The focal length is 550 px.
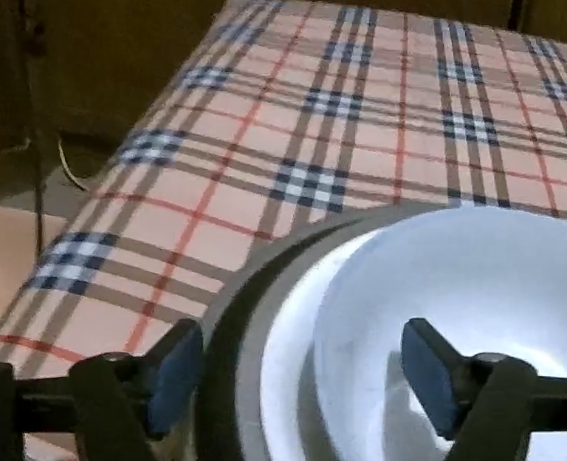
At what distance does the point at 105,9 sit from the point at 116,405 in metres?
0.853

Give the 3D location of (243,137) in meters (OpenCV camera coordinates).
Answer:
(-0.026, -0.059, 0.343)

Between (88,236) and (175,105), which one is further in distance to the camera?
(175,105)

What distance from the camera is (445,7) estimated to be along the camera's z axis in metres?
0.697

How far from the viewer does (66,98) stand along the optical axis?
93.2 cm

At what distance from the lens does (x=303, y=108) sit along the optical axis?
382mm

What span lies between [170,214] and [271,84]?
170 mm

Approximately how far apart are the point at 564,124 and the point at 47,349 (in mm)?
396

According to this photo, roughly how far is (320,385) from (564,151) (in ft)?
1.043

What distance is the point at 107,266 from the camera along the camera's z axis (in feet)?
0.799

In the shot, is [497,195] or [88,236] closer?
[88,236]

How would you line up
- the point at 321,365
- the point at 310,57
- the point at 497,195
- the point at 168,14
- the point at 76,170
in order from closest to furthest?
the point at 321,365
the point at 497,195
the point at 310,57
the point at 168,14
the point at 76,170

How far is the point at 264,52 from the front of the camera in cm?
44.8

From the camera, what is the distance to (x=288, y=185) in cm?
31.3

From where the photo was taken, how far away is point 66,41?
0.856m

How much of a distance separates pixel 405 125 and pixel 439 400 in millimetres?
295

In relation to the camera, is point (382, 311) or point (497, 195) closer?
point (382, 311)

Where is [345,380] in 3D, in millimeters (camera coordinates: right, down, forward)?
(17, 42, 148)

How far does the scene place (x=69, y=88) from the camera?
3.004 feet

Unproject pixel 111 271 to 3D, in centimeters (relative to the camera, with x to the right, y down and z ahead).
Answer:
(-7.8, 1.9, 24.2)

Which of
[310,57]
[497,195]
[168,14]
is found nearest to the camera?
[497,195]

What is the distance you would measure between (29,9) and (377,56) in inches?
26.73

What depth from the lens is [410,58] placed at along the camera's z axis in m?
0.465
